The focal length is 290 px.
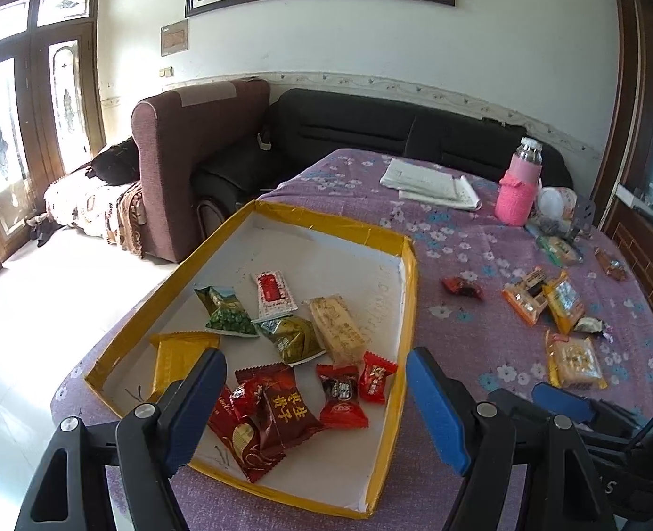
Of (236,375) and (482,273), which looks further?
(482,273)

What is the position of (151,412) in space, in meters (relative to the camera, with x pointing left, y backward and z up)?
(0.051, -0.066, -0.043)

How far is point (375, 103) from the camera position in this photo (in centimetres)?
145.5

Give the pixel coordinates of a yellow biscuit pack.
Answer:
[575,359]

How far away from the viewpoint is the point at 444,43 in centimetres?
123.8

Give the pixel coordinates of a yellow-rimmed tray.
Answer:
(408, 295)

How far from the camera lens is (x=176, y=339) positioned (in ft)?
0.739

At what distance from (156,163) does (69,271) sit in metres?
1.062

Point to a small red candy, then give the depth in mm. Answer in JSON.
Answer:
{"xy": [342, 394], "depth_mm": 212}

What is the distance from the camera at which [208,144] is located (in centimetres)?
132.4

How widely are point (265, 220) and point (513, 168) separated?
487mm

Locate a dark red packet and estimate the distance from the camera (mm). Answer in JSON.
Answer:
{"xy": [278, 408], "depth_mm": 183}

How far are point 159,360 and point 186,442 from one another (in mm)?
159

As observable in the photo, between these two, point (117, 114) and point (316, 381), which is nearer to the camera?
point (316, 381)

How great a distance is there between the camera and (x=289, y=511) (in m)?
0.144

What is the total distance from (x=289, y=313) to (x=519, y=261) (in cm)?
39.2

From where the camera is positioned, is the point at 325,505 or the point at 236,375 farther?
the point at 236,375

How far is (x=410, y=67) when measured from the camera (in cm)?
140.2

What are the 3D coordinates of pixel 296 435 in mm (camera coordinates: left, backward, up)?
(20, -175, -117)

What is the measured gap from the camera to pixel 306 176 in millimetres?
593

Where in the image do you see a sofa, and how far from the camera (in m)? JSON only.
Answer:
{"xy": [377, 130], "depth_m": 1.466}

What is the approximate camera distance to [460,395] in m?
0.080
